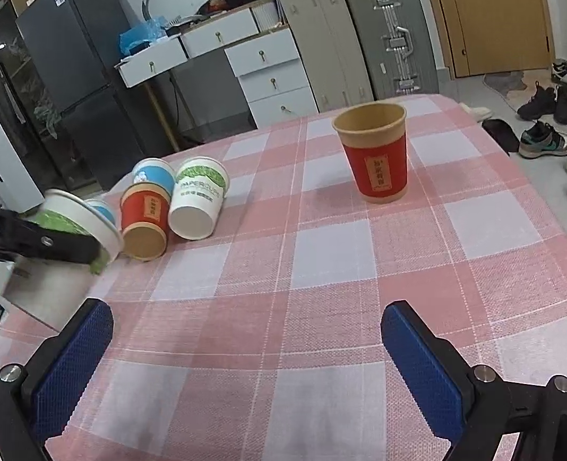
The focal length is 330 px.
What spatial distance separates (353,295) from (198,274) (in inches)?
5.76

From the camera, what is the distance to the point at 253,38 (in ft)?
5.223

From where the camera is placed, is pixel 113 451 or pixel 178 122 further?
pixel 178 122

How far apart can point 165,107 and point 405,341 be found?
2.591m

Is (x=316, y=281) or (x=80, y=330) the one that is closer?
(x=80, y=330)

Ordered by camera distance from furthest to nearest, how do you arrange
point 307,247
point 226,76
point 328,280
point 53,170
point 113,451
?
point 53,170 → point 226,76 → point 307,247 → point 328,280 → point 113,451

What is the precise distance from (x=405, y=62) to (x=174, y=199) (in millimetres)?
1728

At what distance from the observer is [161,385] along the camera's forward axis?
217mm

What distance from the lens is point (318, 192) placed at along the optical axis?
0.358m

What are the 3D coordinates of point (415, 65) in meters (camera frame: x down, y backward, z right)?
(-0.912, -1.575, 0.780)

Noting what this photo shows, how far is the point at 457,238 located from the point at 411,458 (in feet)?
0.607

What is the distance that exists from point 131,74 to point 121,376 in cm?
208.5

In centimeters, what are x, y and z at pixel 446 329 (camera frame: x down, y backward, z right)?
(7.0, -20.3, 11.7)

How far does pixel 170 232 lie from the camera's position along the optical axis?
1.246 feet

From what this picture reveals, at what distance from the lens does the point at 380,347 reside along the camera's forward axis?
20.8 centimetres

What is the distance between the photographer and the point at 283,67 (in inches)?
66.38

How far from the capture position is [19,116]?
2.187 meters

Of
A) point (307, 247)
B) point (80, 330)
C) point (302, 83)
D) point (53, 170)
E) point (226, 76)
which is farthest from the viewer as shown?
point (53, 170)

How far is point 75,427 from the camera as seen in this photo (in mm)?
190

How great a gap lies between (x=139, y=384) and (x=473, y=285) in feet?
0.887

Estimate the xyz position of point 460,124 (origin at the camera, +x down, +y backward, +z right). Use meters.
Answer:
(-0.146, -0.402, 0.258)

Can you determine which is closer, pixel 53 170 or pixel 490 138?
pixel 490 138

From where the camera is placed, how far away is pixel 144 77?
1.777 metres
